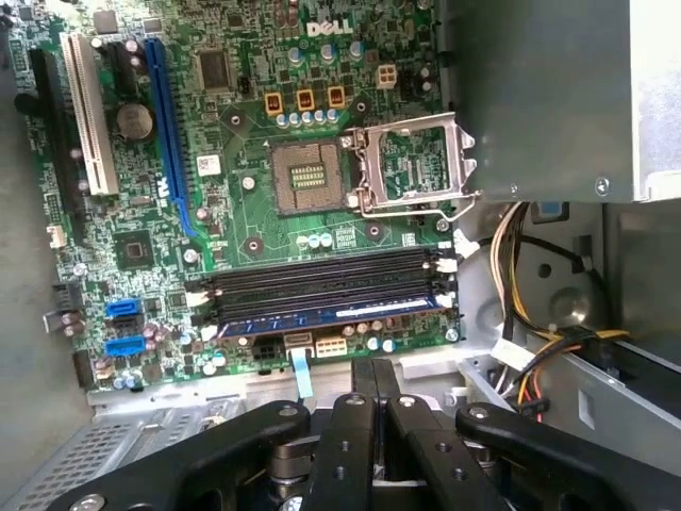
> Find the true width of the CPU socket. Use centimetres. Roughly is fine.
4cm
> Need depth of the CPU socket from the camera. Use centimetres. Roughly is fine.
25cm
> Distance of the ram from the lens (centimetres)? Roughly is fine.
26cm
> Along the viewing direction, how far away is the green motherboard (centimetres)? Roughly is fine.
25cm
